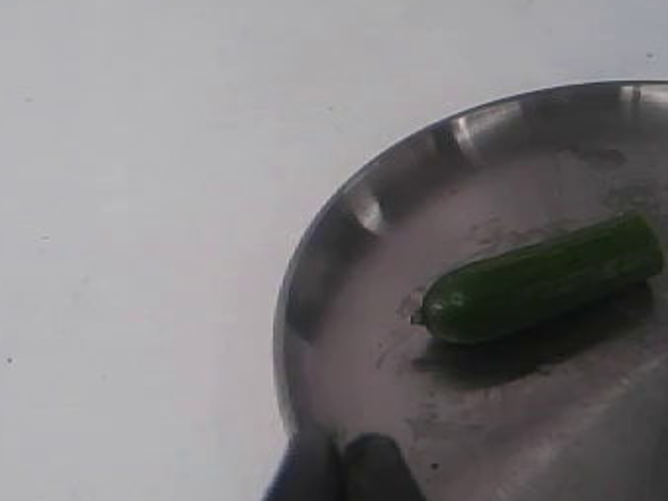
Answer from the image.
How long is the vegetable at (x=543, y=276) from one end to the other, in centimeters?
roughly 8.6 cm
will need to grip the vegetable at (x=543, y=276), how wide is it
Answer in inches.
roughly 1.0 in
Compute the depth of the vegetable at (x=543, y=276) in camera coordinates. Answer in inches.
roughly 12.1 in
